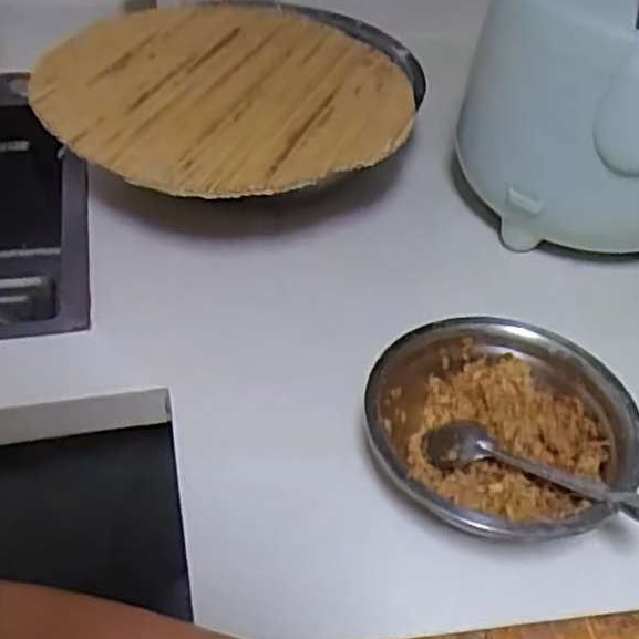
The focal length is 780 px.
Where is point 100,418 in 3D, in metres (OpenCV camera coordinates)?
(-0.160, 0.072, 0.576)

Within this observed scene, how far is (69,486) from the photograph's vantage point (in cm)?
66.3

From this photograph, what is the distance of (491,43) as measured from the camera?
2.334 ft

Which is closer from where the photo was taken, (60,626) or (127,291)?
(60,626)

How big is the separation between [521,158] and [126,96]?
0.351 metres

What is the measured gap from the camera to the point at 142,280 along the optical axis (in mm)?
665

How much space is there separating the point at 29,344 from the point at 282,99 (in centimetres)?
30.8

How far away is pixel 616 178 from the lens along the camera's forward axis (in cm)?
61.8

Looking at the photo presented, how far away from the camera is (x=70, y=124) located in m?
0.630

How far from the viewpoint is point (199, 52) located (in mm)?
770

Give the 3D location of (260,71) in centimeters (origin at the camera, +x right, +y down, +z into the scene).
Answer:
(-5.6, -23.7, 75.3)

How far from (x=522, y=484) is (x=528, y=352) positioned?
0.321 feet

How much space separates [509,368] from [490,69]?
332mm

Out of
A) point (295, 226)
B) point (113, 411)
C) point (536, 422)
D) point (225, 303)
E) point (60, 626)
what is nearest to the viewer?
point (60, 626)

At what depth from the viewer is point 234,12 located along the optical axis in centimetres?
83.1

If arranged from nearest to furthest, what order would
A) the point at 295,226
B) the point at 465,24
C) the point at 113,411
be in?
the point at 113,411
the point at 295,226
the point at 465,24

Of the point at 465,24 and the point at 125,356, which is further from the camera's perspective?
the point at 465,24

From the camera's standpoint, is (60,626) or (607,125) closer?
(60,626)

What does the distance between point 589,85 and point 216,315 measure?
35.5cm

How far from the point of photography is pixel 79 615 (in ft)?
1.277

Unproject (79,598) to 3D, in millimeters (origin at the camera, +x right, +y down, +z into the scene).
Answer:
(-122, 142, 400)

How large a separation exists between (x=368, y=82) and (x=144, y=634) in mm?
540

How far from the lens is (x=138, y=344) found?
1.985 feet
